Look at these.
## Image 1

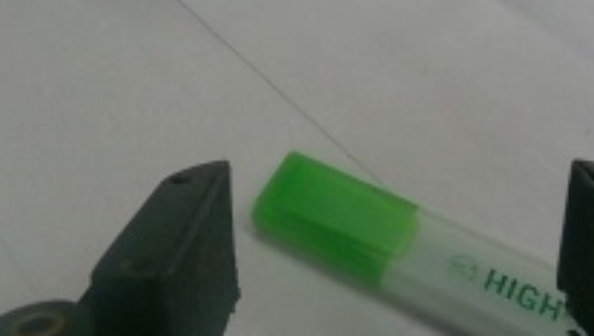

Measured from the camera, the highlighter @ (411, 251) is 0.155 meters away.
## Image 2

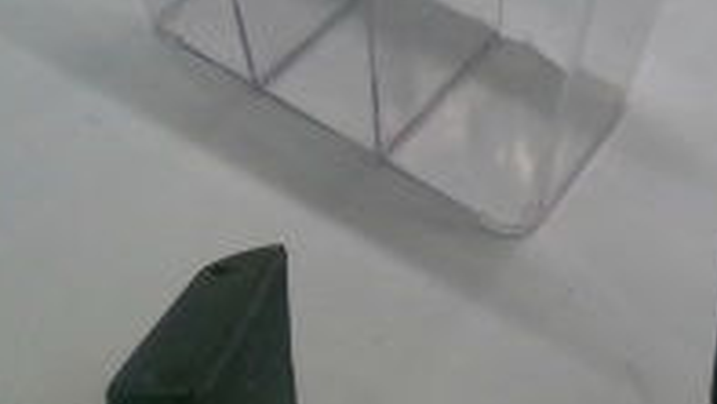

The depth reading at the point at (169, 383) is 0.070 meters.
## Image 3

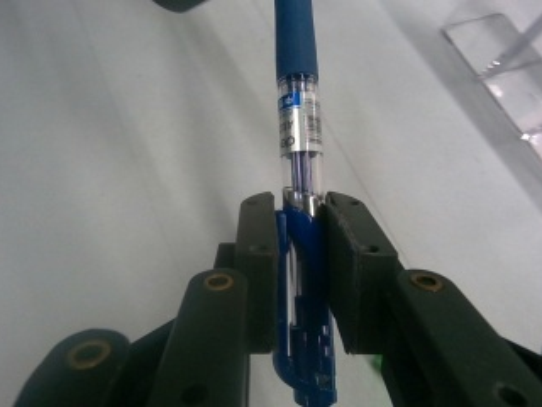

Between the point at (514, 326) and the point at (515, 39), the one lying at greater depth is the point at (515, 39).
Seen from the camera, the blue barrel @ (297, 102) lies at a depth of 0.084 meters.
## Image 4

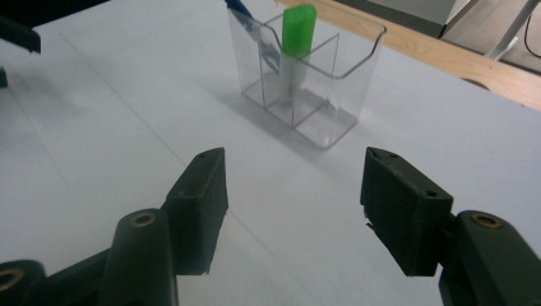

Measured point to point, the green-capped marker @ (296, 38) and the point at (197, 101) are 0.152 meters apart.
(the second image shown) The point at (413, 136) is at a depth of 0.191 meters.
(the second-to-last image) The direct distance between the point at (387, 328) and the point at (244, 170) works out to 0.108 meters.
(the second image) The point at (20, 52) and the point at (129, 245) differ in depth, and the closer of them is the point at (129, 245).
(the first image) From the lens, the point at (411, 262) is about 0.154 meters away.
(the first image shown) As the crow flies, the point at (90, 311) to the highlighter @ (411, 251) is 0.100 meters.
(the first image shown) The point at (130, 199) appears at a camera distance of 0.186 meters.
